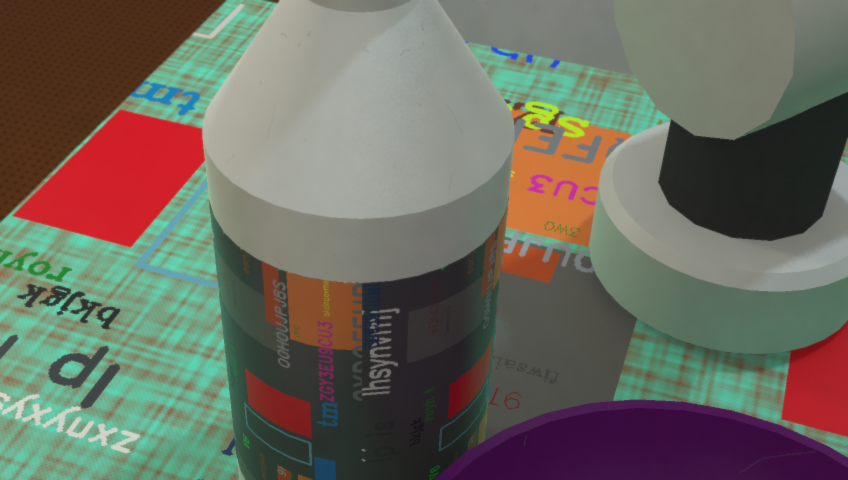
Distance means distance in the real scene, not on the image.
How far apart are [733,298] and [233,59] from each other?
0.253m

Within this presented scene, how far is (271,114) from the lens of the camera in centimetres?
23.5

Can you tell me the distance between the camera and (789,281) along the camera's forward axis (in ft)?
1.166

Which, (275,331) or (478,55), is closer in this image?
(275,331)

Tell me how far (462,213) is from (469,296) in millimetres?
26

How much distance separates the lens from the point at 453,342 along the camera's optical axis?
26.6 cm

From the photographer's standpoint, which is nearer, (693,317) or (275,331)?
(275,331)

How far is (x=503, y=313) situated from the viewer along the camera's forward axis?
15.28 inches

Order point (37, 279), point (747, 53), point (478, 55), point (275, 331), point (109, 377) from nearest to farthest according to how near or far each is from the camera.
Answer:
point (275, 331) → point (747, 53) → point (109, 377) → point (37, 279) → point (478, 55)

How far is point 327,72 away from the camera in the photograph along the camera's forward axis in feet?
0.751

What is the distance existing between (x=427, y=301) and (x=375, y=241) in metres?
0.023

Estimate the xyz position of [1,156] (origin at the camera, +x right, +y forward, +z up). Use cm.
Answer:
(-57.2, 156.9, 11.3)

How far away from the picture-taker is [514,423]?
0.351 meters

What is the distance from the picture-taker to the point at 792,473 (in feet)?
0.973

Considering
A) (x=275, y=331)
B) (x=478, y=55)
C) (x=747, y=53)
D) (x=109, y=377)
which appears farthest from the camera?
(x=478, y=55)

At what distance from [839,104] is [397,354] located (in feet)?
0.538

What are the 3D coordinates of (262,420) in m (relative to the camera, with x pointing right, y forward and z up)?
(-0.040, 0.283, -0.044)

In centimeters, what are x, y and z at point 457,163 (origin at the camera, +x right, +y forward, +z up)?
(0.7, 23.8, 1.6)

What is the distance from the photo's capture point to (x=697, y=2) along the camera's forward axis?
321 mm

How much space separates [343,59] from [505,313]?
17.6cm

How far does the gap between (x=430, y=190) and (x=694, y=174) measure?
0.154 metres

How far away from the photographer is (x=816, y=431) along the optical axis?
352mm

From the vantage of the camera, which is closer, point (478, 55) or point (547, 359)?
point (547, 359)
